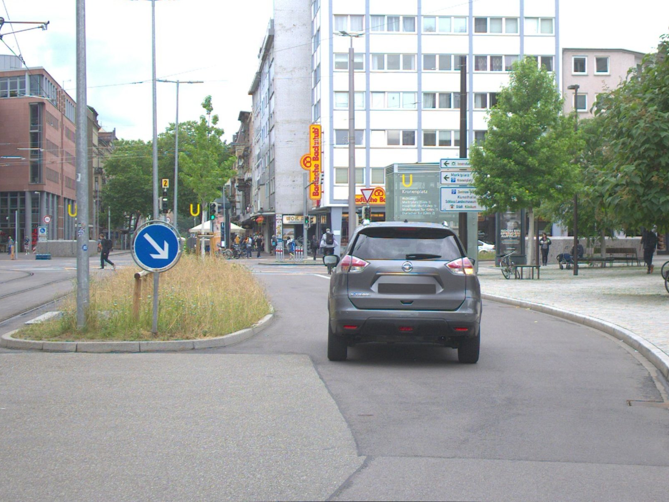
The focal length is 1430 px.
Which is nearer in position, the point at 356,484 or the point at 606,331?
the point at 356,484

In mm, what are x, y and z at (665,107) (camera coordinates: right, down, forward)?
(7200, -3097, 31038)

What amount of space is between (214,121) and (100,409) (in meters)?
45.4

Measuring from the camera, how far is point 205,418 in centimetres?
1157

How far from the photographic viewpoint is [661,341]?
64.7 ft

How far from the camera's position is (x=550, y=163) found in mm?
49189

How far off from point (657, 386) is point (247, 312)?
8.28m

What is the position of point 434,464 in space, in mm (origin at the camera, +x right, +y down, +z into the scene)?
(654, 1390, 9402)

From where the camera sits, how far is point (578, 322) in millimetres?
25805

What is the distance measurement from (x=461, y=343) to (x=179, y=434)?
6347 mm

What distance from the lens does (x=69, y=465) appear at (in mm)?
9156

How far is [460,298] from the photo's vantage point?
1595 cm

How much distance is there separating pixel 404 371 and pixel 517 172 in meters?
34.6

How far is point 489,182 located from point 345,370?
34990mm

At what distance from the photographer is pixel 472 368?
16.7 meters

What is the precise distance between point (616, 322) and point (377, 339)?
872 centimetres

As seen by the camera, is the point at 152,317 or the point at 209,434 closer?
the point at 209,434

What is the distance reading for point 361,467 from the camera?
9.19 metres

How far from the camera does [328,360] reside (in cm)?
1742

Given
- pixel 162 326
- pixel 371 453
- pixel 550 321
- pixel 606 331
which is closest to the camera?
pixel 371 453

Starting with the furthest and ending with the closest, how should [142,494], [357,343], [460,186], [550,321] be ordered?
[460,186] > [550,321] > [357,343] > [142,494]

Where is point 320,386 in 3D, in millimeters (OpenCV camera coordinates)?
(-134, 1343, 14266)

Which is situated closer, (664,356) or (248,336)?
(664,356)
